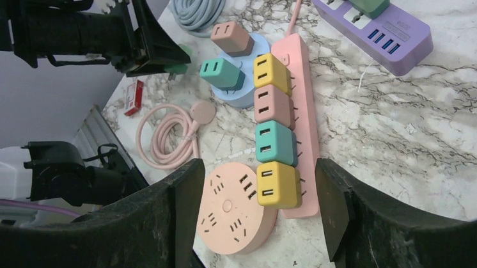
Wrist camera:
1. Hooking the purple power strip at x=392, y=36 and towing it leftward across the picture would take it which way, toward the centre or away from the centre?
Toward the centre
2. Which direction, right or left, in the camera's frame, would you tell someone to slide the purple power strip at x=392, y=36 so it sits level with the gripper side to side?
Left
